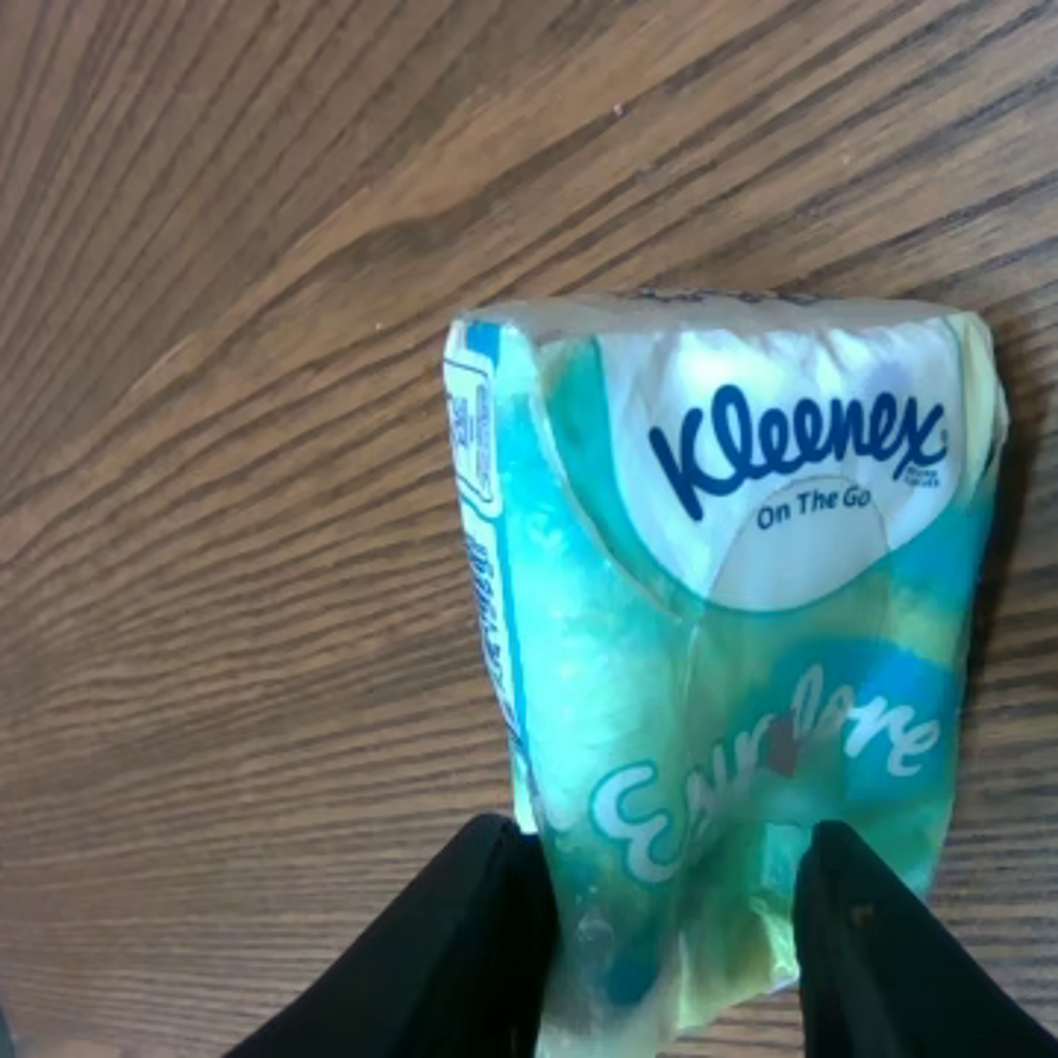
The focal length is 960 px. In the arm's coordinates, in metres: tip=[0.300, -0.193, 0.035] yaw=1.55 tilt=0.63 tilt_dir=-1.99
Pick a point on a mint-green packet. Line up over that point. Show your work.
Mint-green packet: pixel (730, 445)
Where the gripper would land: (649, 868)
Offset right in the image ≈ 0.010 m
Offset up in the image ≈ 0.044 m
Image right, in the arm's axes = (cos(yaw), sin(yaw)) = (cos(1.55), sin(1.55)) = (0.021, 1.000)
Image up, in the arm's axes = (-sin(yaw), cos(yaw)) = (-1.000, 0.021)
Move = offset right · image right + offset up · image up = 0.010 · (0.021, 1.000) + 0.044 · (-1.000, 0.021) = (-0.044, 0.011) m
New position = tip + move = (0.300, -0.193) + (-0.044, 0.011) = (0.256, -0.182) m
Distance to move = √((-0.044)² + 0.011²) = 0.045 m
Lined up to begin with (within 0.02 m)? 0.045 ≥ 0.02, so no
